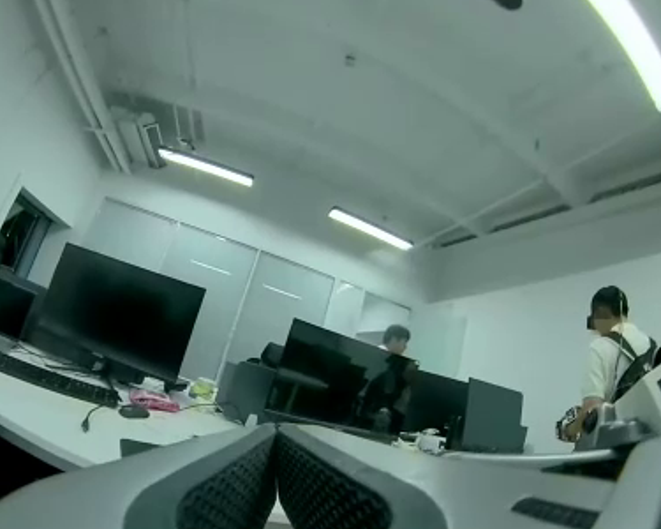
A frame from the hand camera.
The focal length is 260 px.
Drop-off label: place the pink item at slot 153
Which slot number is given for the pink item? Slot 153
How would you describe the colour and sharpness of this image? The image is a little soft and has a pale greenish tint.
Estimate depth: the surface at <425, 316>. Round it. Roughly 14 ft.
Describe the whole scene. This is an office with white walls, desks and several dark monitors, seen at a tilt from low down. Two people are in the room, one behind the monitors and one at the right wearing dark straps over a light shirt. The tips of a gripper stick up at the bottom of the view.
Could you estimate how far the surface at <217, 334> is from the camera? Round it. Roughly 10 ft.
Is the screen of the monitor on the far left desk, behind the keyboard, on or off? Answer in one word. Off
